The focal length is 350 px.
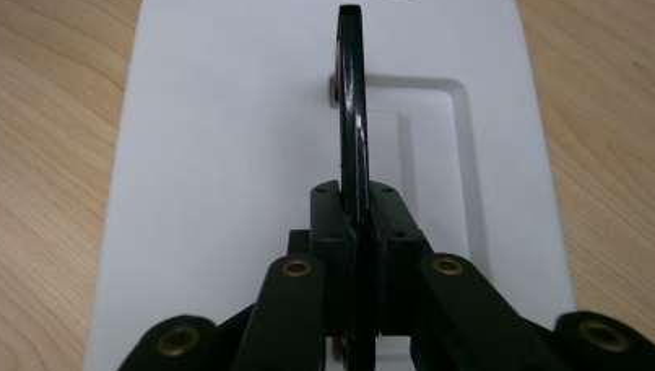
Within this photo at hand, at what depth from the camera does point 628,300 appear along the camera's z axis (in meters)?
0.162

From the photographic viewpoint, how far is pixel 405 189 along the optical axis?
15.4 centimetres

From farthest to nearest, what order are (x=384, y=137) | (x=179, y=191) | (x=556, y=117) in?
1. (x=556, y=117)
2. (x=384, y=137)
3. (x=179, y=191)

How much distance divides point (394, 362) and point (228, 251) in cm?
6.5

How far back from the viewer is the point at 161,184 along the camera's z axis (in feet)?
0.432

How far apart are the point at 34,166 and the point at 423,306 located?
0.561 feet

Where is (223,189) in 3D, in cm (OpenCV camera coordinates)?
(-4.0, 0.2, 13.6)

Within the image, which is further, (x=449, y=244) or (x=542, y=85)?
(x=542, y=85)

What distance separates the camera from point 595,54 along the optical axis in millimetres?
196

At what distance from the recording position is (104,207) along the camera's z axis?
15.0 centimetres

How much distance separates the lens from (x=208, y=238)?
0.125 meters

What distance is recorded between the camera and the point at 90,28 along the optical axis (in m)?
0.171

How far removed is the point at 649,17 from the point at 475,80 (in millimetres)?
130

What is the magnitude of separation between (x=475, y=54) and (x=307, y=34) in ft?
0.270

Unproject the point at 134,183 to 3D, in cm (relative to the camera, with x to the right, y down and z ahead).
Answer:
(-7.2, -0.1, 13.0)

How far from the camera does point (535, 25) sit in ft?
0.646

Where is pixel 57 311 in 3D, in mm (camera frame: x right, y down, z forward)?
(-107, 50, 138)

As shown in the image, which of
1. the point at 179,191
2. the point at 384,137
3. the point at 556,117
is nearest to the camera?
the point at 179,191

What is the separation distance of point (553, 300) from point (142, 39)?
0.206 meters

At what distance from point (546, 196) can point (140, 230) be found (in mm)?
167

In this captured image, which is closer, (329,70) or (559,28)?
(329,70)

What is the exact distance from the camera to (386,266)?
0.249ft

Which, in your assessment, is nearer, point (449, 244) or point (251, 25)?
point (449, 244)
